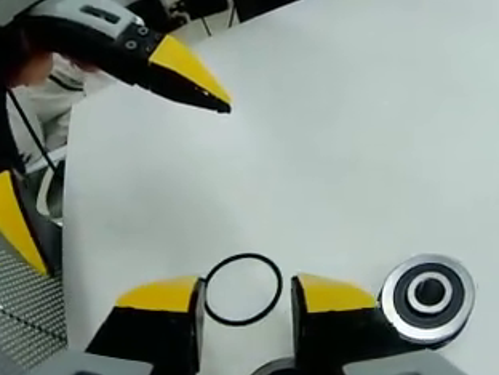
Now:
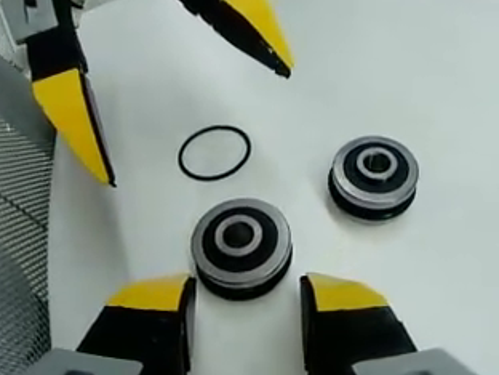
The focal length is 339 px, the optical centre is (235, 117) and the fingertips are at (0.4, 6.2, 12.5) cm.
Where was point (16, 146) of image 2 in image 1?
[10, 265]
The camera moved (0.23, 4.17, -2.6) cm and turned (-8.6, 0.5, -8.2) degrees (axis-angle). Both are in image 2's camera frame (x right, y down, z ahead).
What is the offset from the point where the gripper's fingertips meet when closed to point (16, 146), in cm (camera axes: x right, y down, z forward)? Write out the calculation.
In image 1: (10, 265)
Lens distortion: too large to triangulate
Depth: about 23.0 cm
Right of the camera: about -17.5 cm
Down from the camera: about 2.3 cm
Offset = (right, down, depth) - fingertips = (-17.5, 2.3, 23.0) - (0.4, 6.2, 12.5) = (-17.9, -3.9, 10.5) cm
Between the fingers? no
